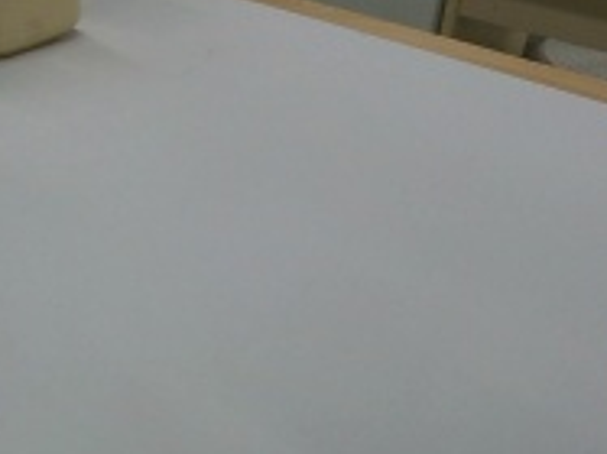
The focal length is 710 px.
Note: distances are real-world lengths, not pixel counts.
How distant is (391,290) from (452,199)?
0.238 feet

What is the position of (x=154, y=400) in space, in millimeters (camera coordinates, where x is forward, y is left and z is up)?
(194, 42, -48)

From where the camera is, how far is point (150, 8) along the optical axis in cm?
48.1

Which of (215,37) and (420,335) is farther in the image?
(215,37)

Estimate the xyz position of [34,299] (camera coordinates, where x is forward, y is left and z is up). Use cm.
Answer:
(22.3, 8.8, -2.4)

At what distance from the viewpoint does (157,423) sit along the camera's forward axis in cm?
18.8

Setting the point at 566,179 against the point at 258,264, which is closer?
the point at 258,264

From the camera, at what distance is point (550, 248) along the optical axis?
10.94 inches

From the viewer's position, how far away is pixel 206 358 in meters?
0.210

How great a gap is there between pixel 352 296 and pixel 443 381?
0.143 feet

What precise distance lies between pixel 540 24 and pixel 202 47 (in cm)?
120.4

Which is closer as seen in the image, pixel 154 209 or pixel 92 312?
pixel 92 312

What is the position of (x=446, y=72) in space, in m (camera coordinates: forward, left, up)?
(0.423, -0.083, 0.090)

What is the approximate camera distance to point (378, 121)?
1.177ft

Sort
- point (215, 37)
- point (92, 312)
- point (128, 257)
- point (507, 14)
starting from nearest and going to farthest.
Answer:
point (92, 312) < point (128, 257) < point (215, 37) < point (507, 14)

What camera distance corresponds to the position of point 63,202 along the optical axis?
27.1 cm

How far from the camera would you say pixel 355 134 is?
1.132ft

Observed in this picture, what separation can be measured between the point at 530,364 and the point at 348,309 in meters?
0.058

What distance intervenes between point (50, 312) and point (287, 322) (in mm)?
76

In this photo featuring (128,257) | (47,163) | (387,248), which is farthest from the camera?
(47,163)

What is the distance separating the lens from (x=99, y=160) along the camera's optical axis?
301mm

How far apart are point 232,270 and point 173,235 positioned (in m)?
0.030

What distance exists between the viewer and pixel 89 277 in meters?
0.236
